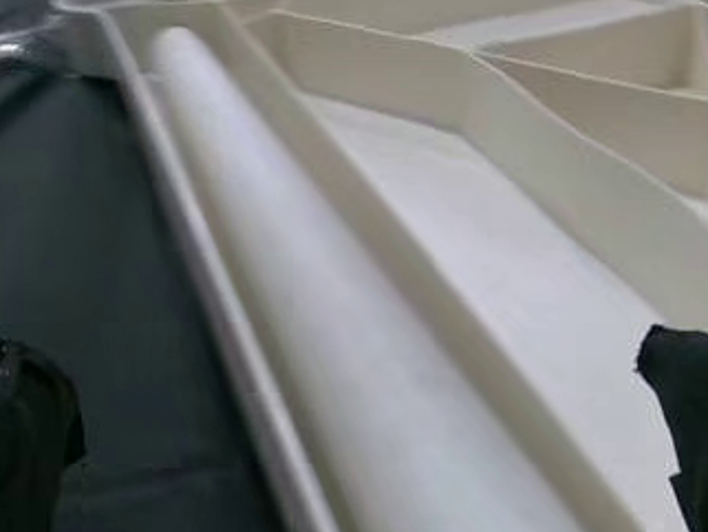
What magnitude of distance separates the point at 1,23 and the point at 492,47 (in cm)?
28.4

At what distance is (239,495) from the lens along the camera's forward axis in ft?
0.64

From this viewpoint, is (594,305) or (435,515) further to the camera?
(594,305)

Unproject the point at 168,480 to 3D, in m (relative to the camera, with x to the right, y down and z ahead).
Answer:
(-0.042, 0.048, 0.198)

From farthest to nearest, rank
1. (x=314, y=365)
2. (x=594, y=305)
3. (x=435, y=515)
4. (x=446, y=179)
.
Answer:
(x=446, y=179), (x=594, y=305), (x=314, y=365), (x=435, y=515)

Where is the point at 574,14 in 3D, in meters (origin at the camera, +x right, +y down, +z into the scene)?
(0.103, -0.118, 0.431)

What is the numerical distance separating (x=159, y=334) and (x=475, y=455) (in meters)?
0.11

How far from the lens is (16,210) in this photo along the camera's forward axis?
0.30 m

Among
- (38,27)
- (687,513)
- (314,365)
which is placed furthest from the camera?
(38,27)

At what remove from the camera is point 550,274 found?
25.5 centimetres

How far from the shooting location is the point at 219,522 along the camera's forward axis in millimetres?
188

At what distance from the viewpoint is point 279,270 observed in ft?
0.69

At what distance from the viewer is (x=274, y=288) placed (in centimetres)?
20.7

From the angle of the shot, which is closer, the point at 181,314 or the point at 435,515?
the point at 435,515

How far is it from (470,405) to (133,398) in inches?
3.53

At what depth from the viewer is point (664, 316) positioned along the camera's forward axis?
239 mm

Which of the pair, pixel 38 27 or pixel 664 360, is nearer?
pixel 664 360

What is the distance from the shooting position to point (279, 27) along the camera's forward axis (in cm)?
37.4

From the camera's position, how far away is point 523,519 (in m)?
0.15

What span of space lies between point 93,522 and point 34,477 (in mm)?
109

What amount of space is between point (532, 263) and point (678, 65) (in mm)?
137

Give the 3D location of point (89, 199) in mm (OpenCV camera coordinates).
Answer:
(-93, -23, 308)

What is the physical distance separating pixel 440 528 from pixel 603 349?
97 millimetres
